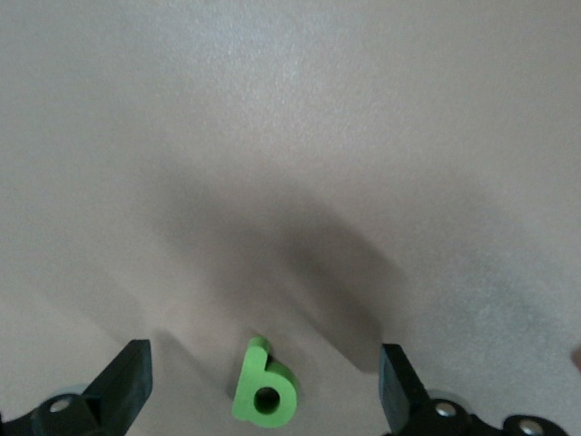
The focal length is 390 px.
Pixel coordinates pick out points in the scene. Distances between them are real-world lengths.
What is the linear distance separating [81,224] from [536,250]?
176 mm

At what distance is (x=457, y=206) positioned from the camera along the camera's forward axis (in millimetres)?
143

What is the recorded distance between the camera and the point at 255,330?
0.16 m

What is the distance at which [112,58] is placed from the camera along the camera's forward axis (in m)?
0.15

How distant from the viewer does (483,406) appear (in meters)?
0.15

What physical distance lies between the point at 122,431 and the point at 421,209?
12.8 centimetres

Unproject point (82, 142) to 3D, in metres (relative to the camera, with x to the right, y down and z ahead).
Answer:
(-0.082, -0.030, 0.152)

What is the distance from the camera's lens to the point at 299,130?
0.14 meters

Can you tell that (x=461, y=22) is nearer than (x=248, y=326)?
Yes

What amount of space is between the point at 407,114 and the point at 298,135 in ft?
0.13

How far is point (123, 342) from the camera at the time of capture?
0.533 ft

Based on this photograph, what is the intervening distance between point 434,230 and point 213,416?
0.12 m

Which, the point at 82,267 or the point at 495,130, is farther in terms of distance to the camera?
the point at 82,267

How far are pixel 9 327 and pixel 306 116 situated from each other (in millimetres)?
154

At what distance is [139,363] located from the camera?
142 mm

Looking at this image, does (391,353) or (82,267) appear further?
(82,267)

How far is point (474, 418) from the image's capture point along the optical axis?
0.10 meters

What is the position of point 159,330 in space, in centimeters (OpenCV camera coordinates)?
(-5.4, 4.6, 16.0)

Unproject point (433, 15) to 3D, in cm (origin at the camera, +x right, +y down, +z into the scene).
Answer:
(5.0, -7.1, 13.4)

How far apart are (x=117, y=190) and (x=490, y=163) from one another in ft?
0.47

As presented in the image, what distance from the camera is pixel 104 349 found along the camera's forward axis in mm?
164
